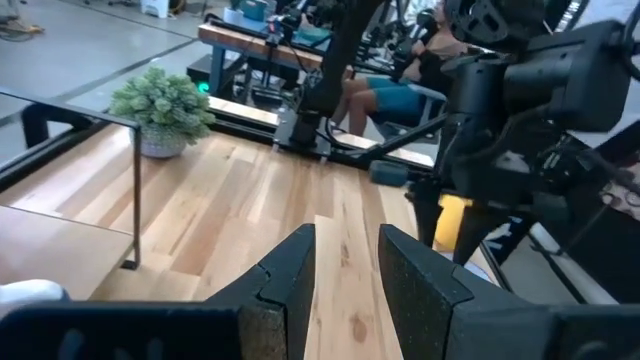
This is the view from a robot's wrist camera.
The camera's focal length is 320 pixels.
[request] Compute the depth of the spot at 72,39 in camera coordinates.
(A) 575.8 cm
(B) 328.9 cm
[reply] B
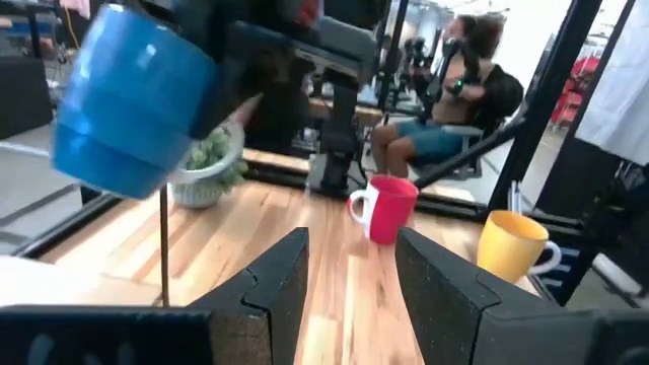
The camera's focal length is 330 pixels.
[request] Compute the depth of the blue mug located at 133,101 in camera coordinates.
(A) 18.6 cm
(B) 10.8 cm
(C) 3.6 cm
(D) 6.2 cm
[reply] A
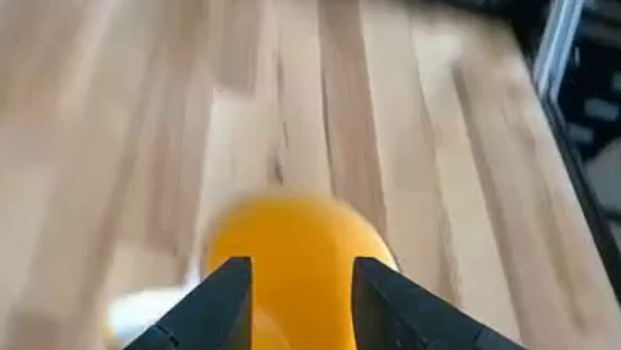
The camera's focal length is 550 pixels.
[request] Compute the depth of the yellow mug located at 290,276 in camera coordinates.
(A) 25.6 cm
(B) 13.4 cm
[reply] A
